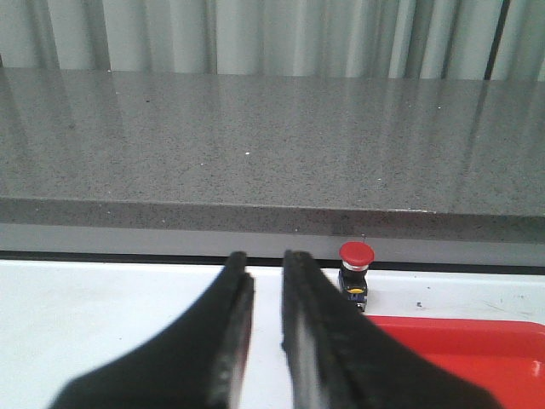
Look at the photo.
What is the depth value of pixel column 481, row 148? 27.0in
What is the depth value of pixel column 43, row 75? 41.2in
What is the depth value of pixel column 321, row 225? 20.8in
